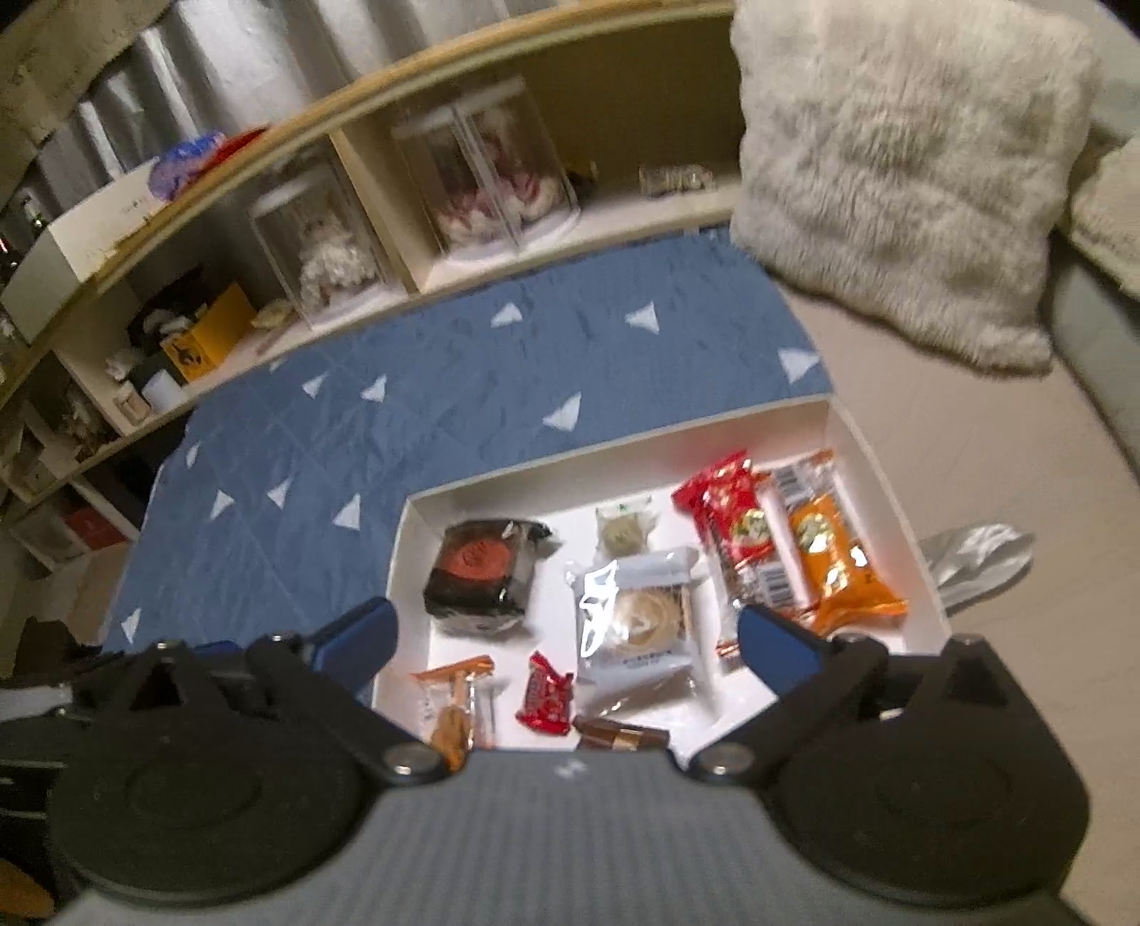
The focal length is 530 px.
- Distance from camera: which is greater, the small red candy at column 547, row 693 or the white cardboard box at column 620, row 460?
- The more distant is the white cardboard box.
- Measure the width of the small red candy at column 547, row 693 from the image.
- Somewhere near 2.9 cm.
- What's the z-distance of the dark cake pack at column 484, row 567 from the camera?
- The depth is 34.8 cm.
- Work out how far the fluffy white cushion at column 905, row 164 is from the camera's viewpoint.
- It's 30.9 cm away.
